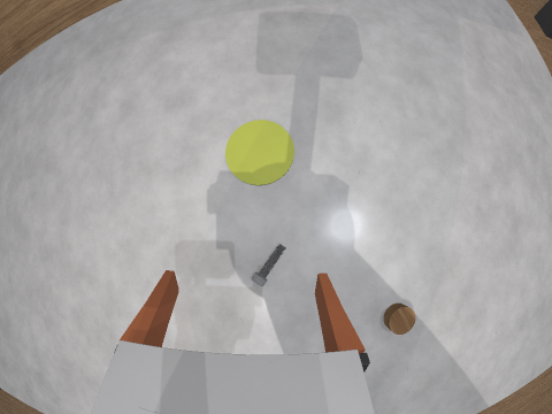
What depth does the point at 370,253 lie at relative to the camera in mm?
325

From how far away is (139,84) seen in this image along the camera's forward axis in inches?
14.76

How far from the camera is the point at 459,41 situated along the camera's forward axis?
36.2cm

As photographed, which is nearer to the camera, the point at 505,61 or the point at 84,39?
the point at 505,61

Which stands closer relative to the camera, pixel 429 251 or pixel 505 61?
pixel 429 251

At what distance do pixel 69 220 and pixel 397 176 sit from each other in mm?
524

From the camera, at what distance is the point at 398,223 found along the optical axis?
32.8cm

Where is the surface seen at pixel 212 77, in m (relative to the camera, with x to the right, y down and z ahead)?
(-0.099, -0.202, 0.368)

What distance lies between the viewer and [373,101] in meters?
0.351

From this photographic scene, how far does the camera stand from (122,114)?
369 mm

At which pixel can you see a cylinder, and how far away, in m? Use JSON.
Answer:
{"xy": [399, 319], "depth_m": 0.289}

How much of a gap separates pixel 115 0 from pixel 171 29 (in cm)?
29.7

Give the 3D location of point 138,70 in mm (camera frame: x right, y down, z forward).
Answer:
(-243, -243, 379)

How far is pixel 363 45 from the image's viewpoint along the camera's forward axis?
365mm

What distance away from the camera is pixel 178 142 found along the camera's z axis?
0.356 m

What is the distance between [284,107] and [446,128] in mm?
258

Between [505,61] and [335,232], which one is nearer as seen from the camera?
[335,232]

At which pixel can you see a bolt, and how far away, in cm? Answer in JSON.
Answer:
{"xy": [268, 266], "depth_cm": 31.6}

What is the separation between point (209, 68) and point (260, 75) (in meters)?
0.085

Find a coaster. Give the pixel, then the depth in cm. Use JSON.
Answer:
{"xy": [260, 152], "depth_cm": 34.4}
